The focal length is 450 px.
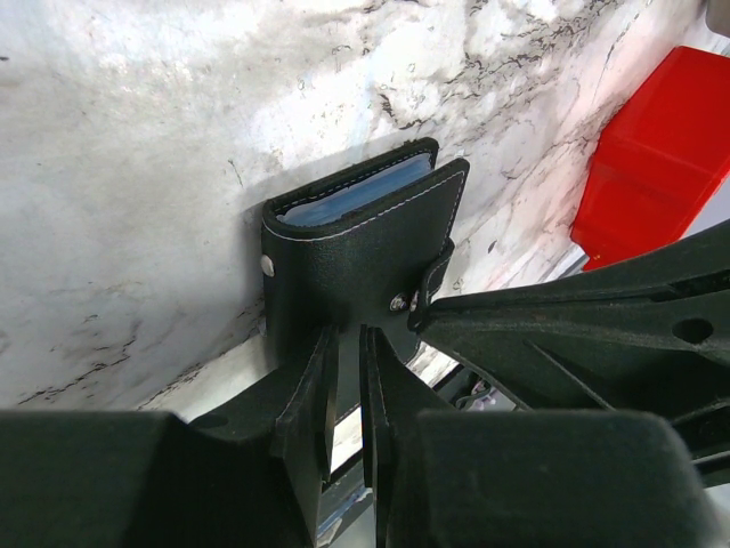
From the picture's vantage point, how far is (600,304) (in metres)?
0.14

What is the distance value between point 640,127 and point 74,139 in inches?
13.49

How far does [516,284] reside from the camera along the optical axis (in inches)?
15.02

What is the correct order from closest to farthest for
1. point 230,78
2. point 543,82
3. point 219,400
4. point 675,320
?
point 230,78
point 675,320
point 219,400
point 543,82

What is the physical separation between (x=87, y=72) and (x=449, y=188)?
10.3 centimetres

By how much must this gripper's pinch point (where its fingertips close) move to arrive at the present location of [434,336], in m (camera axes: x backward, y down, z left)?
(-0.011, 0.001, -0.030)

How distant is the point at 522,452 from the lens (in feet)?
0.10

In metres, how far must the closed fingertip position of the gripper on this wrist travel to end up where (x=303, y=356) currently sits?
0.04

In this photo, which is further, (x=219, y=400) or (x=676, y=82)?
(x=676, y=82)

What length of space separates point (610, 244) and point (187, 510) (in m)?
0.42

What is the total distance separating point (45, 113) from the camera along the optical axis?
0.234 feet

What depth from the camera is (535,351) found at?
151mm

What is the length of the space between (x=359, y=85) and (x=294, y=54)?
2.4 cm

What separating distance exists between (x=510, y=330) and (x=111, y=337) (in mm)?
116

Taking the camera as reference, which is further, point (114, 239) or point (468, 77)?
point (468, 77)

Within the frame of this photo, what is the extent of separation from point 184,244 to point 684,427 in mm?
159

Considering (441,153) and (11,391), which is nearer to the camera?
(11,391)

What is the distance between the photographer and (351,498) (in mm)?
368

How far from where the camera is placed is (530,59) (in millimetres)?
179

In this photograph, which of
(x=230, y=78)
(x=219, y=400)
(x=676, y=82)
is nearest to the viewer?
(x=230, y=78)

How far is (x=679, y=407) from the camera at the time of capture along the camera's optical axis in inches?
5.57

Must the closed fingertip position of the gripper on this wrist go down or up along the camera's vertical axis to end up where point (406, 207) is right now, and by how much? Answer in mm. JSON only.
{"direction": "up", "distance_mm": 40}

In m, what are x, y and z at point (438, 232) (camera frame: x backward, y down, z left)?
(-0.158, -0.017, -0.025)

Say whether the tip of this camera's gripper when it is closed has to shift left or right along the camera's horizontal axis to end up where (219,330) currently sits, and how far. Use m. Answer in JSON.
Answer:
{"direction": "left", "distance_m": 0.037}

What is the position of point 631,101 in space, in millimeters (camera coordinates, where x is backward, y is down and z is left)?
(-318, -128, -188)

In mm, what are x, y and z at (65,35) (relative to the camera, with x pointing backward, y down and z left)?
(-68, -37, 47)

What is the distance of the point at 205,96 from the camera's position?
89 mm
